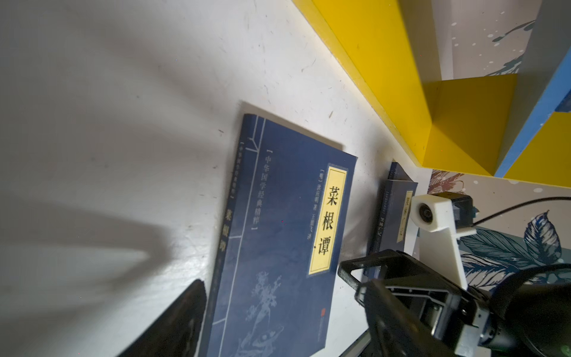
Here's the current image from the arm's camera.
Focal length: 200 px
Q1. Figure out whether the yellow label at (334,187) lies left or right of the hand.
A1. Right, judging by the image.

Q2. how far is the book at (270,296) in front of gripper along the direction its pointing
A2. Roughly 3.5 centimeters ahead of the tips.

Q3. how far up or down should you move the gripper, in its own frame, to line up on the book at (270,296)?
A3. Move 5.7 centimeters down.

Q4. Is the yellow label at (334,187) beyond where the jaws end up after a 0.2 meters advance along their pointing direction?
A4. No

